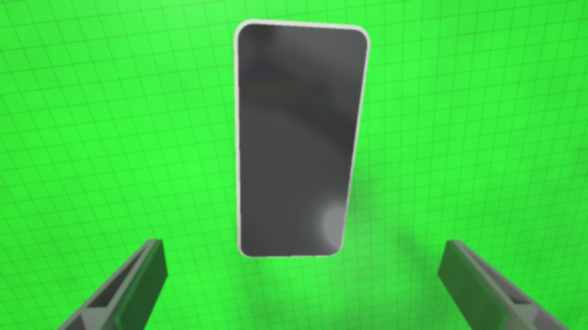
[request] What side-to-side motion aligns the claw with pixel column 196, row 282?
[reply] 73 millimetres left.
[request] To get the tool pointing straight at pixel column 50, row 21, which way do I go and by how much?
[reply] 125 millimetres left and 72 millimetres up.
[request] I'm aiming for pixel column 347, row 154: left or right from here?
[reply] Right.
[request] How much do I need to move up or down, in my own frame, to center the gripper on the phone at pixel column 296, row 134?
[reply] 11 millimetres up.
[request] Compute the up-down displacement of pixel column 196, row 282 from the gripper's pointing axis in the gripper's frame.
[reply] 105 millimetres down.
